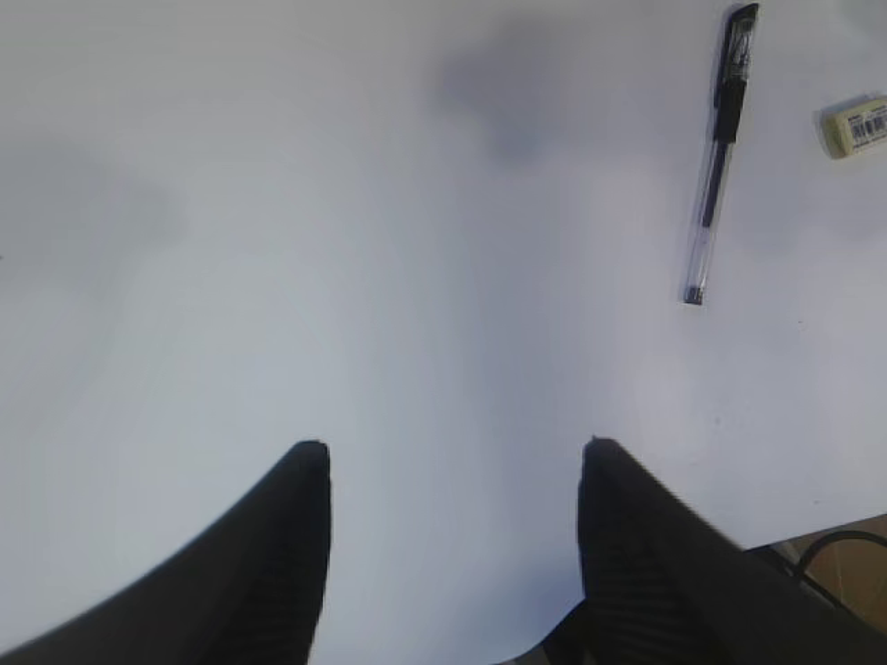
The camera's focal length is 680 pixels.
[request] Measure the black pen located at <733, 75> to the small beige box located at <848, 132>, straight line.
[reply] 6.6 cm
